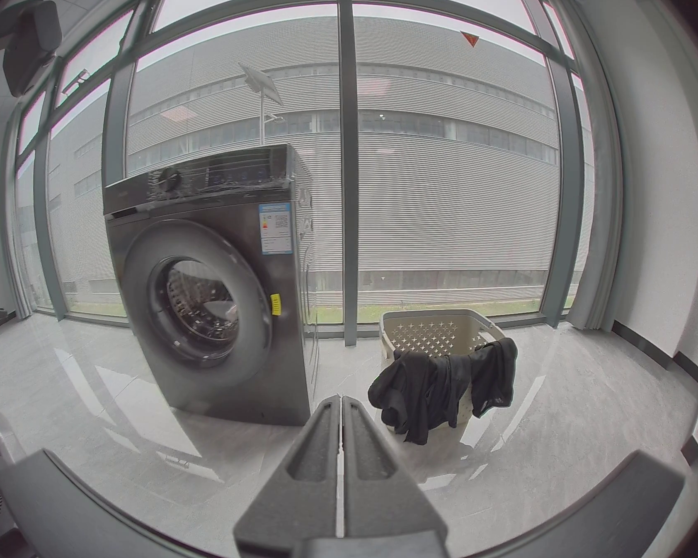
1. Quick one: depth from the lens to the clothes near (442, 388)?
The camera is 48.0 centimetres from the clothes near (442, 388).
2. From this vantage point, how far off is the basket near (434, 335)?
About 76.9 centimetres from the camera.
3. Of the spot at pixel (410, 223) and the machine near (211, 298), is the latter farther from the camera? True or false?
false
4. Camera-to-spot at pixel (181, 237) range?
Estimated at 39.7 centimetres.
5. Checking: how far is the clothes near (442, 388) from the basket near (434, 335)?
My estimate is 30.7 centimetres.
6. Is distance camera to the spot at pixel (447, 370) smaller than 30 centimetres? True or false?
false
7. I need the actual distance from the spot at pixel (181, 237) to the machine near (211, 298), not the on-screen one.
That's roughly 21.9 centimetres.
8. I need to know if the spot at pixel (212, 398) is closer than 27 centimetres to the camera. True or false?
false
